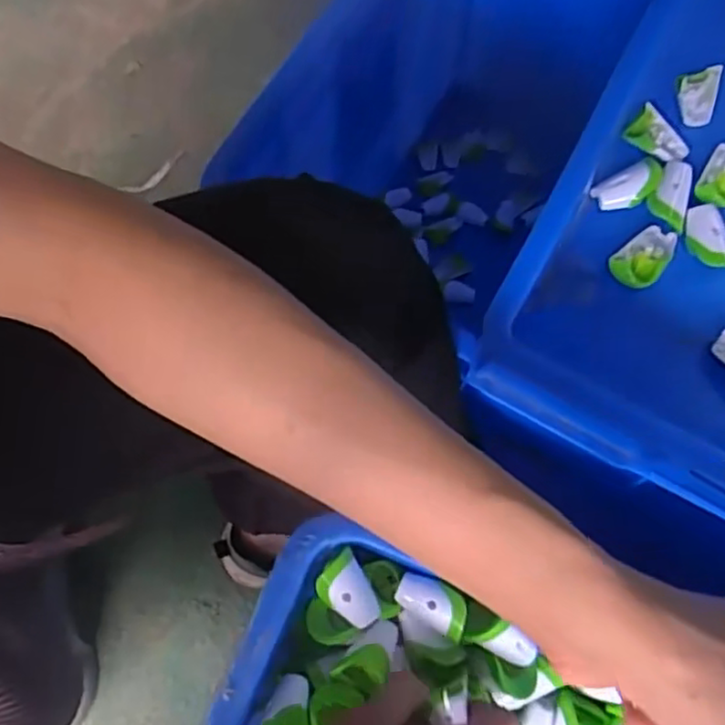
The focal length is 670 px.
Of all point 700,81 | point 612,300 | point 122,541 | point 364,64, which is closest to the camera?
point 612,300

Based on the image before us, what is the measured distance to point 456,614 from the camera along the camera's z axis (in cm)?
39.3

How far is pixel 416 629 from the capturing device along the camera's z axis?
1.335 feet

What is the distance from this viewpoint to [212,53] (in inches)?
38.09

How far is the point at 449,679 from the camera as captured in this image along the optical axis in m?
0.401

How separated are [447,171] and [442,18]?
193 millimetres

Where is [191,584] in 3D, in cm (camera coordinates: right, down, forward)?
(-18.4, 23.9, 72.3)

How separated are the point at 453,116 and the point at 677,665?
0.770 metres

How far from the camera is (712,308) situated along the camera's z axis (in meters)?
0.428

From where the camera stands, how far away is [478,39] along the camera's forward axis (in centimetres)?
83.3

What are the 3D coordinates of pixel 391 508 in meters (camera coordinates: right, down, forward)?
(0.011, 0.055, 0.254)

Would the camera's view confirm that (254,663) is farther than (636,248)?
No

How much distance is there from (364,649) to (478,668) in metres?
0.077

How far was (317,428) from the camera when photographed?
0.801ft

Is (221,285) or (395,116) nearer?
(221,285)

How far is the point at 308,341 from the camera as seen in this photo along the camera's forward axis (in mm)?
249

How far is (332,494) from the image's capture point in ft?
0.863

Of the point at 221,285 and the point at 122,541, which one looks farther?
the point at 122,541

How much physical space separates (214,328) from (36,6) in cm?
100.8

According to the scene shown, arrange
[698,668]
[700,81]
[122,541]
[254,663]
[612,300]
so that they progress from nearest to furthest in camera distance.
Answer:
[698,668]
[254,663]
[612,300]
[700,81]
[122,541]

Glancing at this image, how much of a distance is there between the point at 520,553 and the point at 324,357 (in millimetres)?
99

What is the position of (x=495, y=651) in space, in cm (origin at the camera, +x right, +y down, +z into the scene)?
(7.9, 17.2, 40.0)

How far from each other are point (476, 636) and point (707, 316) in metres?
0.245
